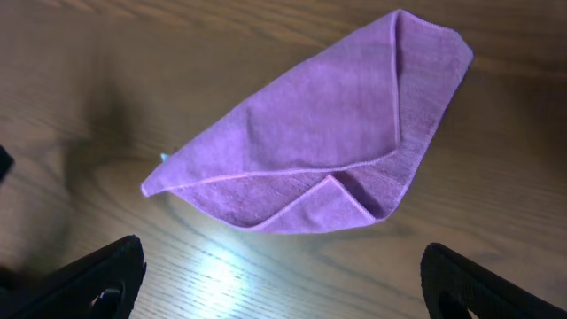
From the end effector fingertips to the cloth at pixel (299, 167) it is 8.9 inches.
